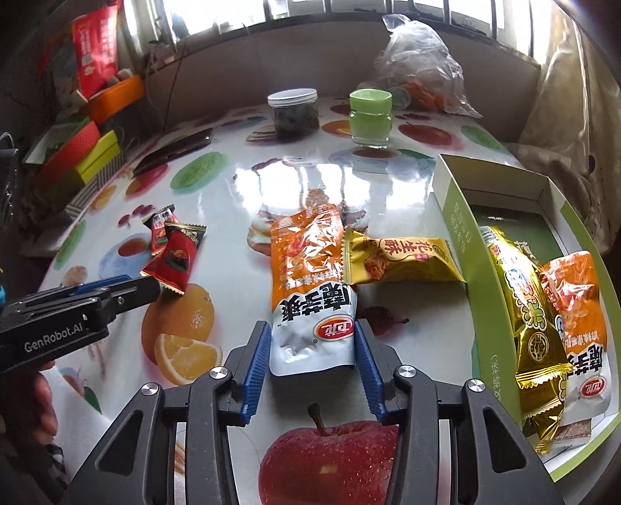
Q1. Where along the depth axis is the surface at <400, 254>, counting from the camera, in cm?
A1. Around 13.0 cm

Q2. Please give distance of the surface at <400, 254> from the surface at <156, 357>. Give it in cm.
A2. Around 16.9 cm

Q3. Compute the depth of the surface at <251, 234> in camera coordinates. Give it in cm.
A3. Around 18.4 cm

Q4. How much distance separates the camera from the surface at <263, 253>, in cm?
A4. Around 17.0 cm

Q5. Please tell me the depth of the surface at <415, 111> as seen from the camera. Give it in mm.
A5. Around 346 mm

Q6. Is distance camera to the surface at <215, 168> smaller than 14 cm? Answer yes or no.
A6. No

